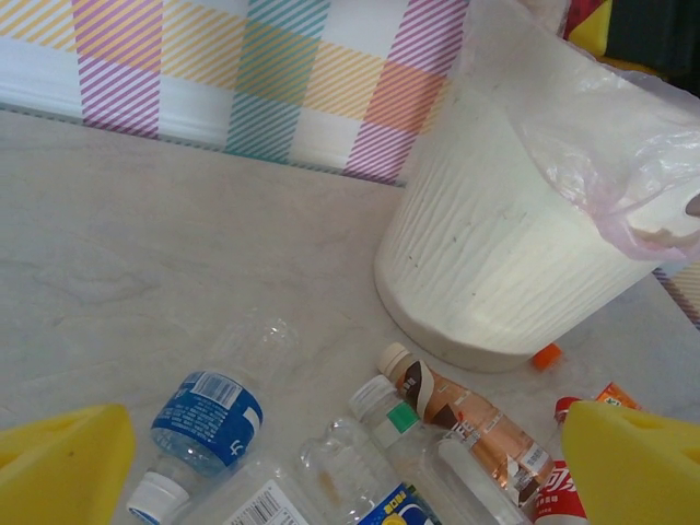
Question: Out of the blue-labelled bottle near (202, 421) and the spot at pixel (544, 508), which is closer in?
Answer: The blue-labelled bottle near (202, 421)

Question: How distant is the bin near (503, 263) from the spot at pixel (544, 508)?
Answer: 19.8 centimeters

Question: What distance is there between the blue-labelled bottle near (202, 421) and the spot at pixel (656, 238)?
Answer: 32.8 centimeters

